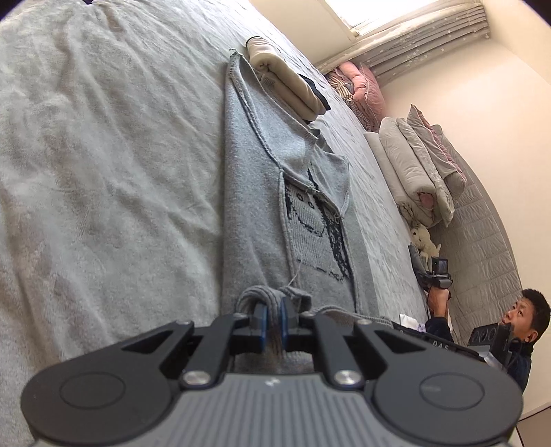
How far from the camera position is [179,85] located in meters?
0.210

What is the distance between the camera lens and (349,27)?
1858 millimetres

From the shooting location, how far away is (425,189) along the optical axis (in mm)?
1186

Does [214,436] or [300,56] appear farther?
[300,56]

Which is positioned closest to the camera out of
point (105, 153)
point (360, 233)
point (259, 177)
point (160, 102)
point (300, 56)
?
point (105, 153)

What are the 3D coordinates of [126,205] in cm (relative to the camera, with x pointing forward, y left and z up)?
(12.5, 8.0, 2.0)

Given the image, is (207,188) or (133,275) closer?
(133,275)

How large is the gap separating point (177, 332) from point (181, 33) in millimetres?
370

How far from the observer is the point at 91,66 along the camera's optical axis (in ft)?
0.404

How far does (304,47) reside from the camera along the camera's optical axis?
200.4 cm

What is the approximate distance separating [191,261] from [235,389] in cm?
10.4

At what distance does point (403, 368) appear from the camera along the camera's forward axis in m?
0.059

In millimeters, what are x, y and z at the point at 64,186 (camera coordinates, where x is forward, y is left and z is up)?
(93, 100, 27)

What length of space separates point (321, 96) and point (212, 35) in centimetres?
25.1

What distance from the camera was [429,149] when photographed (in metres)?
1.280

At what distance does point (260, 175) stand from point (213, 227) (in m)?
0.097

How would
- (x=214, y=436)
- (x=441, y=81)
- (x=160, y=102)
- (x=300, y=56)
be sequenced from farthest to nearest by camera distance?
(x=441, y=81)
(x=300, y=56)
(x=160, y=102)
(x=214, y=436)

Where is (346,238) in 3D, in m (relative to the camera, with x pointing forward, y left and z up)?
(0.356, -0.107, 0.005)

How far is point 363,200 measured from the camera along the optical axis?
611 millimetres

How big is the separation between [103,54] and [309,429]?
25.9 centimetres

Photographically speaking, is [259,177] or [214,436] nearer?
[214,436]

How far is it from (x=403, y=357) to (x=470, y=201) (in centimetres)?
196.3

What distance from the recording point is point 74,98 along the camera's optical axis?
108 mm
